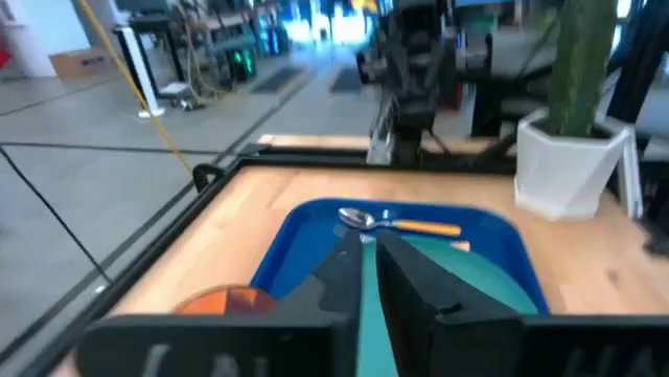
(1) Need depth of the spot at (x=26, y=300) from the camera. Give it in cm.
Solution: 163.3cm
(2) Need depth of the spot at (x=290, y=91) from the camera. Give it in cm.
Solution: 448.1cm
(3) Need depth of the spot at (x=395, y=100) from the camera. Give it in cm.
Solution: 50.6cm
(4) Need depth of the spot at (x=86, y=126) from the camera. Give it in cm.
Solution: 374.4cm
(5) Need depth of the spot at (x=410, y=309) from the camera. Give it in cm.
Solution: 7.2cm
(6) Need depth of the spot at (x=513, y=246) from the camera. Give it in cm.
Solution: 46.9cm
